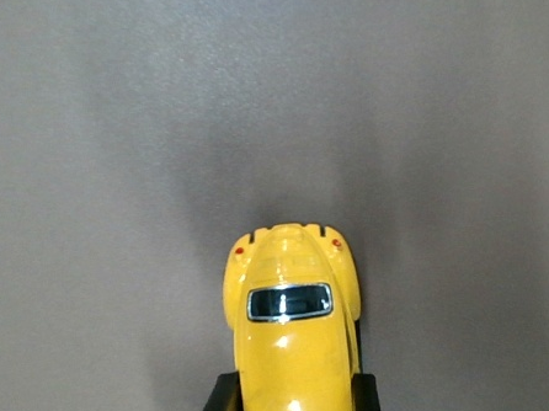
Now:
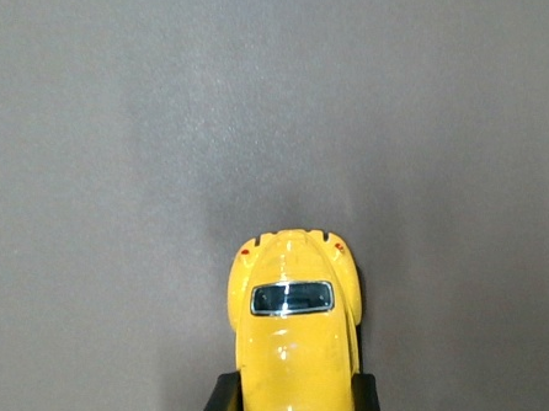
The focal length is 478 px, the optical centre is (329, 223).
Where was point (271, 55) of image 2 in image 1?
out of view
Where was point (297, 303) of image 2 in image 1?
moved
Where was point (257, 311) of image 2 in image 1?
moved
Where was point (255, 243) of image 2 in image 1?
moved
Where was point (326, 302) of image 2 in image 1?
moved
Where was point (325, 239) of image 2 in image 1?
moved
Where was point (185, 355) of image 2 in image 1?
out of view
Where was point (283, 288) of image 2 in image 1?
moved
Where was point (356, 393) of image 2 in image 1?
on the gripper
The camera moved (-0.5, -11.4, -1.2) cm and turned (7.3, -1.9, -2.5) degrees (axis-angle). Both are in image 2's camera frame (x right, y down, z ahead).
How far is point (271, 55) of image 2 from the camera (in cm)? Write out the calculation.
In image 1: out of view, so can't triangulate
Estimated depth ≈ 18.0 cm
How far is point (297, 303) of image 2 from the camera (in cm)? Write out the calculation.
In image 1: it moved, so can't triangulate
Estimated depth ≈ 15.3 cm
